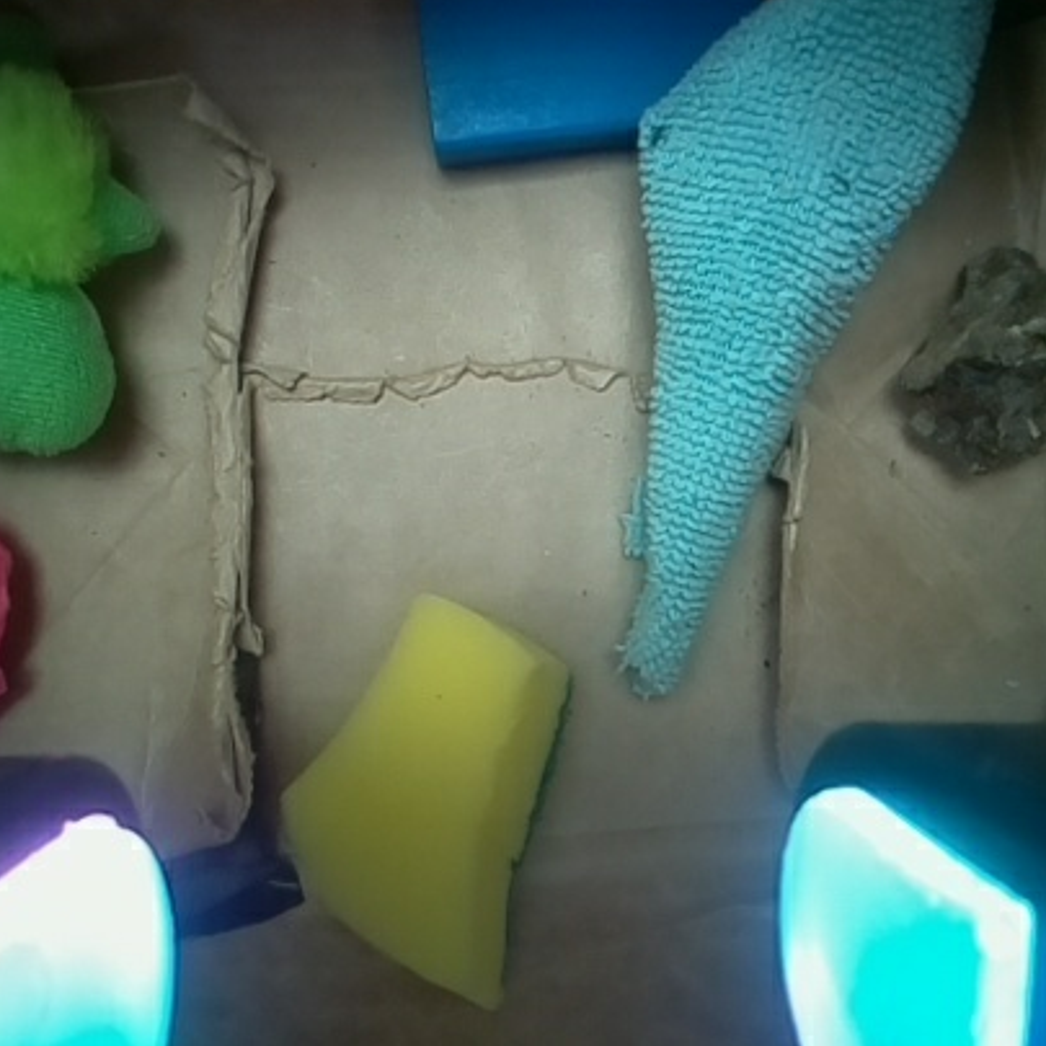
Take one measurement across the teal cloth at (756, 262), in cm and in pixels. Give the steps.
Actual span ≈ 3.9 cm
Edge pixels: (643, 203), (847, 309)
Span in pixels = √((847 - 643)² + (309 - 203)²) = 230 px
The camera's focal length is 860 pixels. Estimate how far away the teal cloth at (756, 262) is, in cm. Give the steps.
Depth = focal length · actual span / span in pixels = 860 · 3.9 / 230 = 14.6 cm
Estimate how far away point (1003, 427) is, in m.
0.148
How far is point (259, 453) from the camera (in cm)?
17.0
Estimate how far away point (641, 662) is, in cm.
15.7
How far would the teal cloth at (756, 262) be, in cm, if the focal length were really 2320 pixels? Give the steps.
Depth = focal length · actual span / span in pixels = 2320 · 3.9 / 230 = 39.3 cm
